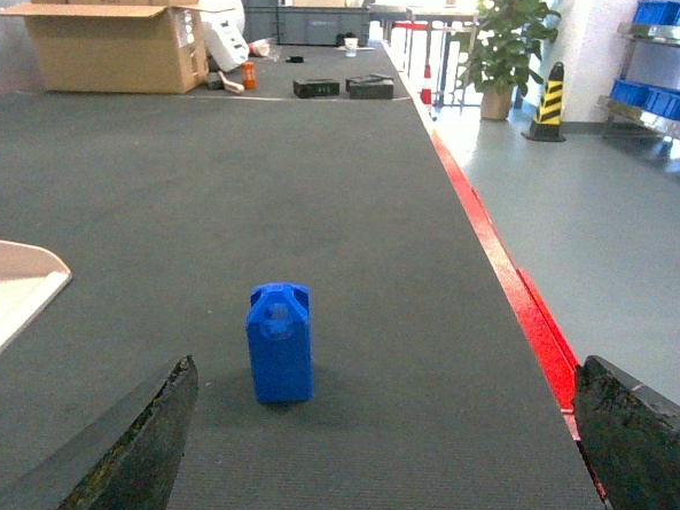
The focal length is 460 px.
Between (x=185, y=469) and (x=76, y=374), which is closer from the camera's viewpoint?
(x=185, y=469)

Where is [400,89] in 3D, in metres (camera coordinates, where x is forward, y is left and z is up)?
(1.560, -0.205, 0.559)

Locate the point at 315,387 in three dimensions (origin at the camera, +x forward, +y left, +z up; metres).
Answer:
(0.376, 0.020, -0.110)

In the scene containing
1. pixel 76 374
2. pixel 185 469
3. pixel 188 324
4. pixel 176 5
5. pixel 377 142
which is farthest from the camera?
pixel 176 5

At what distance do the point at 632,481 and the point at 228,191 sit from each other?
743mm

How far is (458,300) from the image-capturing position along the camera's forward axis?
492mm

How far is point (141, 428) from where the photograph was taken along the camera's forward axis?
75 millimetres

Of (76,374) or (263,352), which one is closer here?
(263,352)

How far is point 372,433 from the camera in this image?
33.6 cm

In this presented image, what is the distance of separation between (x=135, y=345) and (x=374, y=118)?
939mm

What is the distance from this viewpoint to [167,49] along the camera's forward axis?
141.8 centimetres

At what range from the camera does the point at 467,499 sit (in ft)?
0.958

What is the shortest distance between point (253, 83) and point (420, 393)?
56.77 inches

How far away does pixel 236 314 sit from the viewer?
463 millimetres

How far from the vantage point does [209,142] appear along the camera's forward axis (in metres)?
1.013

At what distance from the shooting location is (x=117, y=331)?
439 mm

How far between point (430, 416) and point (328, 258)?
0.265 meters

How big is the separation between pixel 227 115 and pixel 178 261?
788mm

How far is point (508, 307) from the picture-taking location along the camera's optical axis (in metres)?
0.479

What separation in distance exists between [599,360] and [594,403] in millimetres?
19

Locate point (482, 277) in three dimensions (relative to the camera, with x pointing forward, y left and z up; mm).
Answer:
(535, -166, -27)

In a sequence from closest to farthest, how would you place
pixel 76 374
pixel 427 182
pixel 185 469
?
pixel 185 469
pixel 76 374
pixel 427 182

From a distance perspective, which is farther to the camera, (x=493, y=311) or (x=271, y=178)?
(x=271, y=178)
